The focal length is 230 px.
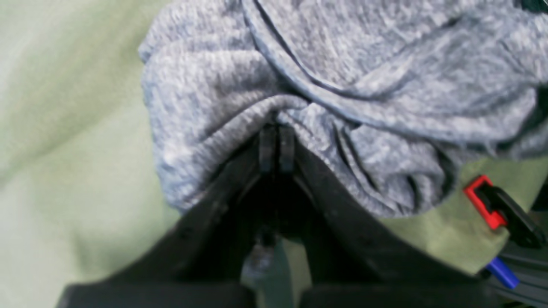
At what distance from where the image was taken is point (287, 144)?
9.0 cm

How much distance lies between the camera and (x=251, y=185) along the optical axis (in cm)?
8.3

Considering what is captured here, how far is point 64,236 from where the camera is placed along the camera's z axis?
0.122 m

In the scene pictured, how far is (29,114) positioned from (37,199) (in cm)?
4.9

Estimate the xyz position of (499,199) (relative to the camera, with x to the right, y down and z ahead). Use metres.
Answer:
(0.141, 0.027, 0.147)

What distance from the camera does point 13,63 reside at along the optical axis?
132mm

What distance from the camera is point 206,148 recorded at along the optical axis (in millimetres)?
106

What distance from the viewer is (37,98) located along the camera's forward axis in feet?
0.429

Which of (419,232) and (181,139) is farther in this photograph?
(419,232)

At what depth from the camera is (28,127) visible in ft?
0.421

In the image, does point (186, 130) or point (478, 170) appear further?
point (478, 170)

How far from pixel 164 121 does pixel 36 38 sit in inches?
4.31

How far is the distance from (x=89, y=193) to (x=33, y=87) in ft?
0.234

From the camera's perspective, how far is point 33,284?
0.118 metres

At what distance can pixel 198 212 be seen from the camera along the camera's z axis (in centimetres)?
7.0

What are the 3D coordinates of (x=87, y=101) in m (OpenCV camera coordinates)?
(-0.111, -0.032, 0.134)

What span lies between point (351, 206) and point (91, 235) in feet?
0.446

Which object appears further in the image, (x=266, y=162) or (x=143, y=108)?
(x=143, y=108)

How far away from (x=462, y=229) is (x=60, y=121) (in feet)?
0.832

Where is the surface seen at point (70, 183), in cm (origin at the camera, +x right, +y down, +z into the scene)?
(-11.4, 1.5, 12.6)

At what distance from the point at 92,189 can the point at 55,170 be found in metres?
0.023
